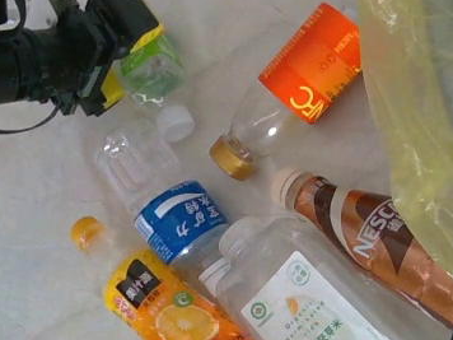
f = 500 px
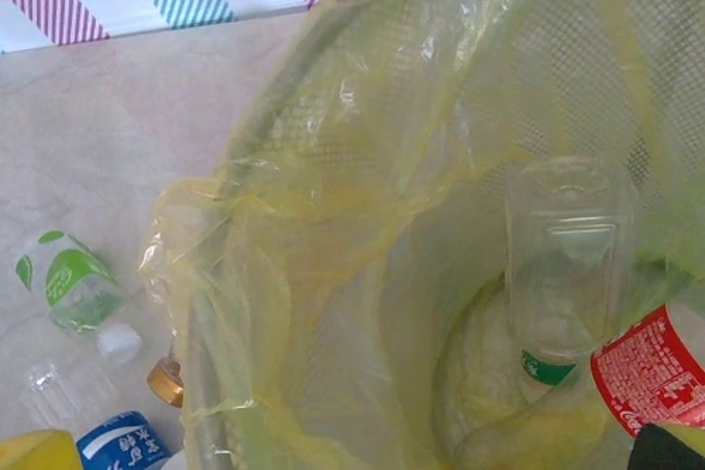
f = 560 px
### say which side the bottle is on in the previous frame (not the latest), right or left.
right

